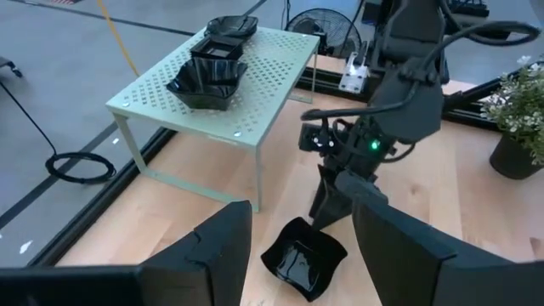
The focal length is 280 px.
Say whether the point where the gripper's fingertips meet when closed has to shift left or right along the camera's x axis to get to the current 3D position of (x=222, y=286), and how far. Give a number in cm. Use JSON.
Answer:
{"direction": "left", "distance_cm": 2.3}

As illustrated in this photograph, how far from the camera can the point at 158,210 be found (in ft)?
1.445

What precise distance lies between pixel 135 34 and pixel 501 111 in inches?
125.69

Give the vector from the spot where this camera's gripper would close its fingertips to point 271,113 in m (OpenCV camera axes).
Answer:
(-0.014, -0.075, 0.258)

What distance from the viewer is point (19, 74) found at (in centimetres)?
225.2

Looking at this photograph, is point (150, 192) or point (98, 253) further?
point (150, 192)

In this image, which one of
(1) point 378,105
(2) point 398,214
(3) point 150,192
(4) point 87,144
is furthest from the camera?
(4) point 87,144

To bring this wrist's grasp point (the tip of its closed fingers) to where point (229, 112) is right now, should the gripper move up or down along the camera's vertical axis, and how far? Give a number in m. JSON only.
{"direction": "up", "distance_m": 0.077}

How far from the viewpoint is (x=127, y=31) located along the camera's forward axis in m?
2.856

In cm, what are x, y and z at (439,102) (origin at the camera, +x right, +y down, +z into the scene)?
(15.2, -4.9, 25.2)

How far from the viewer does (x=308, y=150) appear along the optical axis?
0.336 meters

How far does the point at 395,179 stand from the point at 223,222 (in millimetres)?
465

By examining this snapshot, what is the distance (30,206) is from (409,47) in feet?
6.070

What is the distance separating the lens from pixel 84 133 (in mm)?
1799

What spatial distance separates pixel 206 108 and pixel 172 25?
3.098 meters

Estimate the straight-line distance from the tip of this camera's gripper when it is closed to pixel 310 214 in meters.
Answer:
0.306

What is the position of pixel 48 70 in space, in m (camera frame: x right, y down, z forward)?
(-1.919, -0.722, 2.318)

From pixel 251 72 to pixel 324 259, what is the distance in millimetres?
302

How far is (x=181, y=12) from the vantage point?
3.207 meters

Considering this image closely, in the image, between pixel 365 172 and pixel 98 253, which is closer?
pixel 365 172

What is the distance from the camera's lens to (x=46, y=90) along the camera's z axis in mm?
2127

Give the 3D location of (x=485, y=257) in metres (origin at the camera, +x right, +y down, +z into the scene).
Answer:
(0.046, 0.022, 0.059)

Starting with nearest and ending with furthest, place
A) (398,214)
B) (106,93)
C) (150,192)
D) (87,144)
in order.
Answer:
1. (398,214)
2. (150,192)
3. (87,144)
4. (106,93)

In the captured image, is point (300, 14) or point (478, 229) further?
point (300, 14)

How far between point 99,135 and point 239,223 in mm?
2049

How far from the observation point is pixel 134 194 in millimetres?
460

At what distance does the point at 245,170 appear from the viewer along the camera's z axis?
1.634 feet
